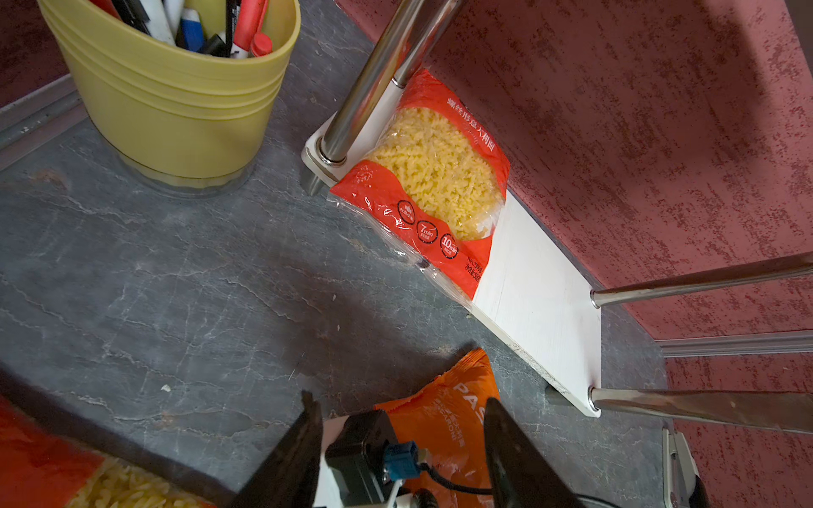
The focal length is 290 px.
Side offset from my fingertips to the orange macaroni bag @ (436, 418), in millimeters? From here, 32 mm to the right.
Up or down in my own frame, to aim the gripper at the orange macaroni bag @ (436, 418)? Move down.
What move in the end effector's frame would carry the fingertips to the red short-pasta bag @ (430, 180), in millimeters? The gripper should go 29 mm to the right, 21 mm up and 214 mm forward.
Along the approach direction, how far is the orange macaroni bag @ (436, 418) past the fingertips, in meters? Around 0.110 m to go.
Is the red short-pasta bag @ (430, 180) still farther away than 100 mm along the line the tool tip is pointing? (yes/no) Yes
